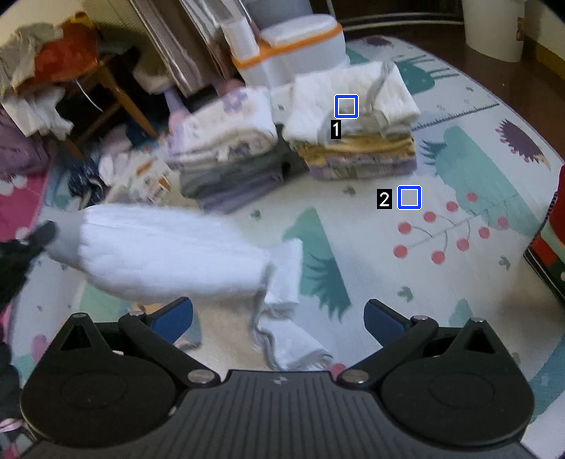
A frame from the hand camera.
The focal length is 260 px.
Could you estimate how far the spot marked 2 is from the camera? 432mm
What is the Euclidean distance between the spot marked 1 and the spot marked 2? 196mm
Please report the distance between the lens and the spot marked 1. 381mm
